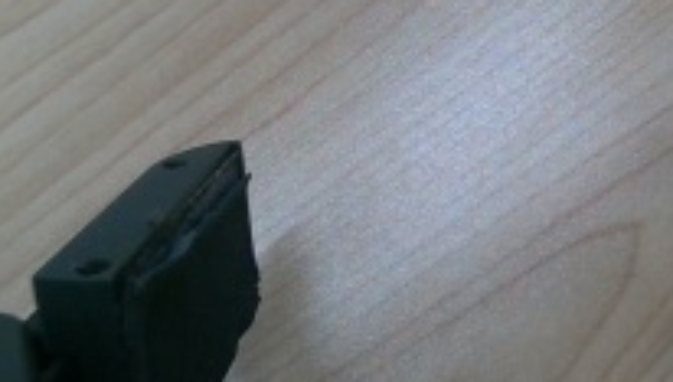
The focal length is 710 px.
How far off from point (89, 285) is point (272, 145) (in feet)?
0.195

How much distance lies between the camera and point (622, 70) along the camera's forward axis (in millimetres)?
123

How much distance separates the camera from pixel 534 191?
0.386 ft

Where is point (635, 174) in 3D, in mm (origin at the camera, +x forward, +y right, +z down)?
(116, 52, -3)

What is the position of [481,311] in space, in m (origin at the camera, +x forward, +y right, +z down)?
(0.112, 0.024, 0.020)

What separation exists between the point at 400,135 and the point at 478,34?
2.5cm

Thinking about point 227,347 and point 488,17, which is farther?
point 488,17

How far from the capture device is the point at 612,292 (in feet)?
0.363

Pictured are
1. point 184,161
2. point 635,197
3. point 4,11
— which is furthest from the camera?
point 4,11

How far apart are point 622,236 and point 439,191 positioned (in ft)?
0.104

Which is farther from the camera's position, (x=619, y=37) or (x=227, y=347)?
(x=619, y=37)

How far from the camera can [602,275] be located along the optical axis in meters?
0.112

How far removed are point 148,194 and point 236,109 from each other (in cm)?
4.6

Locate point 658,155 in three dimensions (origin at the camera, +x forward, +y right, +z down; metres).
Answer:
(0.117, 0.056, -0.006)

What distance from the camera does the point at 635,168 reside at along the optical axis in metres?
0.116

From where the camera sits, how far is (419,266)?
0.116 meters

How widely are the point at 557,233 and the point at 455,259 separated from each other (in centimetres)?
1.8

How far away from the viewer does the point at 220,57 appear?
133 millimetres

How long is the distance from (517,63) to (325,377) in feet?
0.210

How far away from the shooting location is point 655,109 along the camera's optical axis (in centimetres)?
11.9

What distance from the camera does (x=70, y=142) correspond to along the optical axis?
13.1 centimetres

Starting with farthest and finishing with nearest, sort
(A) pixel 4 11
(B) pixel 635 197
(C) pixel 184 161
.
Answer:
(A) pixel 4 11, (B) pixel 635 197, (C) pixel 184 161
